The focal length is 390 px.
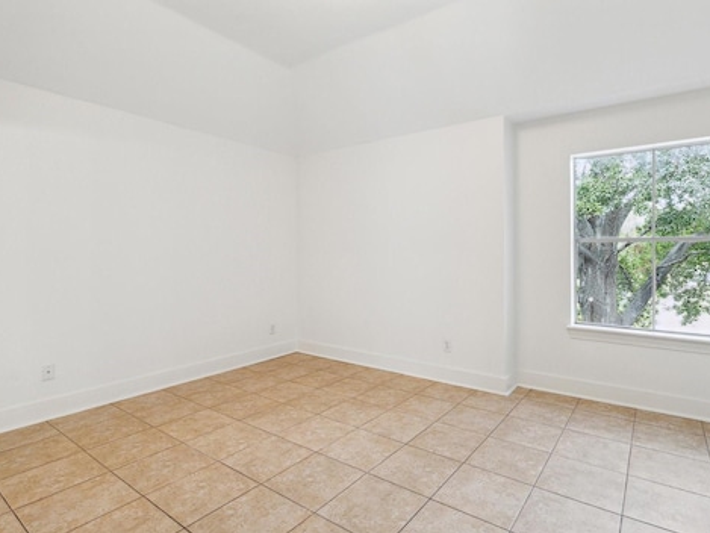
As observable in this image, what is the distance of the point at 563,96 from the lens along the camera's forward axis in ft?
10.1

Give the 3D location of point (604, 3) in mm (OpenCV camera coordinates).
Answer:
(1654, -1730, 2377)

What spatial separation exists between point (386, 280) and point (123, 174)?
2.72m

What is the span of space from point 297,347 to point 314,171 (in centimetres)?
232

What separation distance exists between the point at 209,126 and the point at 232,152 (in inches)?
15.5

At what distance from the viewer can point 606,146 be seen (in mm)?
3141

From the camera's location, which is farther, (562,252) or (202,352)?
(202,352)

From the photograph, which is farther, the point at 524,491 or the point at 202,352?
the point at 202,352

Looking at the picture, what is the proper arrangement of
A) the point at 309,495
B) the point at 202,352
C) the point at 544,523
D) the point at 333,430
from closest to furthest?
the point at 544,523
the point at 309,495
the point at 333,430
the point at 202,352

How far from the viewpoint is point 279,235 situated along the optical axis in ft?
16.6

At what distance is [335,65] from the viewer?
3714 mm

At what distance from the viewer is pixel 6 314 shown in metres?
3.14

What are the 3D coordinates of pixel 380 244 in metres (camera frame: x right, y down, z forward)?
(0.32, -0.25, 4.39)

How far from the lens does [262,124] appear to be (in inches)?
176

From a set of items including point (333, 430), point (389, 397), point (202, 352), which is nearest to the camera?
point (333, 430)

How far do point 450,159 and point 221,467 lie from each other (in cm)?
319

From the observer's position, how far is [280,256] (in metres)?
5.07

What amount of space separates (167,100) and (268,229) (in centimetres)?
173

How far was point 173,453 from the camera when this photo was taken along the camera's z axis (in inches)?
106

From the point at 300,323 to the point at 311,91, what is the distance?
2.85 m

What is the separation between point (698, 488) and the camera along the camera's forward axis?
6.50ft

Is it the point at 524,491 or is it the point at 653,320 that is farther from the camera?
the point at 653,320

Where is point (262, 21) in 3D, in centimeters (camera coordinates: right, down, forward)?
(-72, -196, 316)
